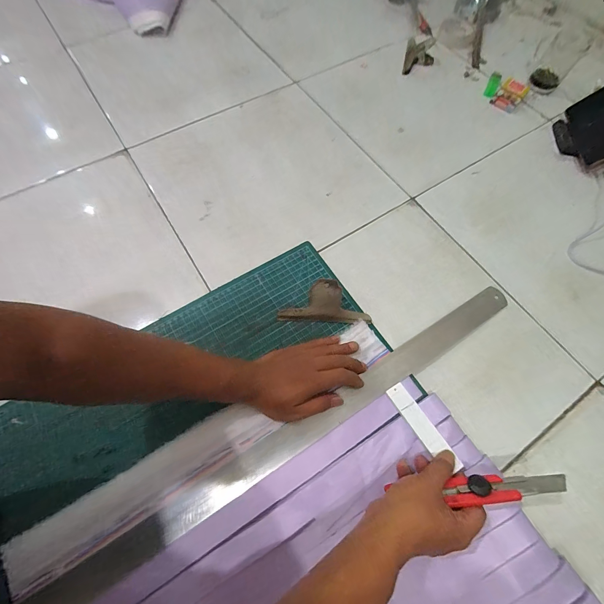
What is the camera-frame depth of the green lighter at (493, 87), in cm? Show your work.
Opposite edges: (498, 73), (488, 98)
Real size across the view: about 6.3 cm
Size in pixels = sqrt((498 - 488)^2 + (98 - 73)^2) = 27 px
Focal length: about 300 px
Distance from the camera = focal length * real size / size in pixels = 300 * 6.3 / 27 = 70.0 cm
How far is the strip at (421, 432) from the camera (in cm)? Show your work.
Opposite edges: (391, 387), (456, 471)
Real size across the view: about 13.5 cm
Size in pixels = sqrt((456 - 391)^2 + (471 - 387)^2) = 106 px
Distance from the camera = focal length * real size / size in pixels = 300 * 13.5 / 106 = 38.2 cm
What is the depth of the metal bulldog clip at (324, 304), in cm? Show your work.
Opposite edges: (276, 315), (371, 319)
Real size across the view: about 14.3 cm
Size in pixels = sqrt((371 - 276)^2 + (319 - 315)^2) = 95 px
Distance from the camera = focal length * real size / size in pixels = 300 * 14.3 / 95 = 45.2 cm
